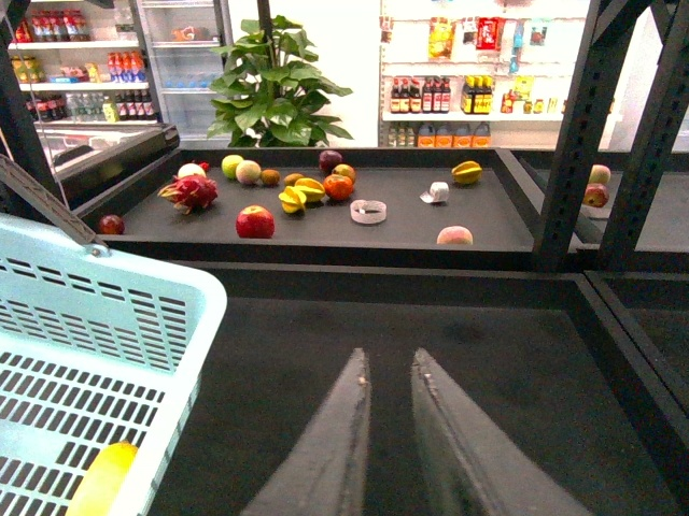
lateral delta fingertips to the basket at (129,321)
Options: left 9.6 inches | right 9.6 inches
left 9.6 inches
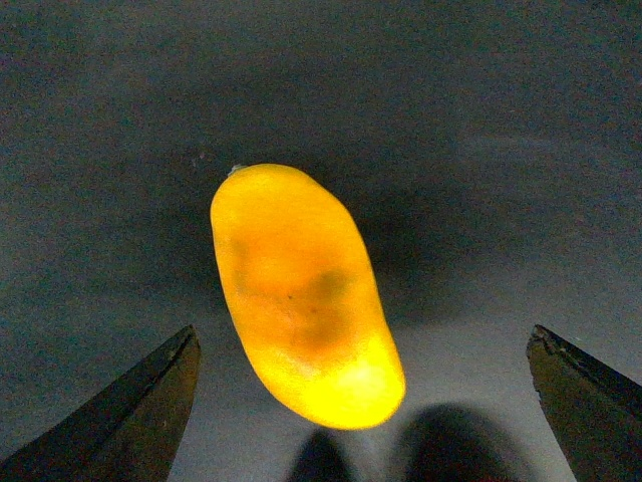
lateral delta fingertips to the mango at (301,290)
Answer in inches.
left 0.6 inches
